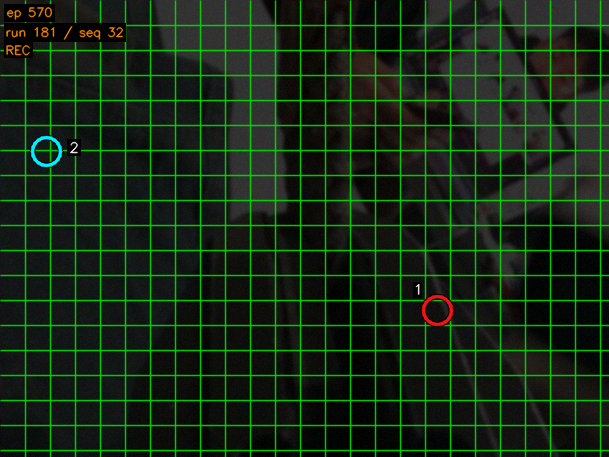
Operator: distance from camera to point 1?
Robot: approx. 69 mm
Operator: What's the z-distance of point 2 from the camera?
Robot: approx. 264 mm
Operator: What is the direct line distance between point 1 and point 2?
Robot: approx. 231 mm
